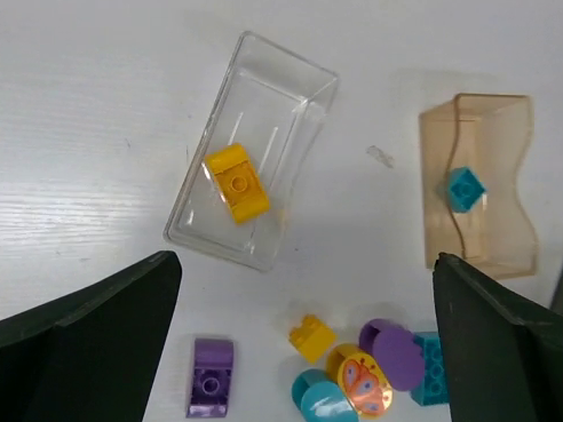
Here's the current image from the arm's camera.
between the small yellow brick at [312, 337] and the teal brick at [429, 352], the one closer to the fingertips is the small yellow brick.
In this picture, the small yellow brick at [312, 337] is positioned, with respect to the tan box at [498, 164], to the left.
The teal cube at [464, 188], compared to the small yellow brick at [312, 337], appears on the right side in the image.
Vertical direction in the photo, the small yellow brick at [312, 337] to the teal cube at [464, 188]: up.
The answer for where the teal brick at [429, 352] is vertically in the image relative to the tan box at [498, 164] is down.
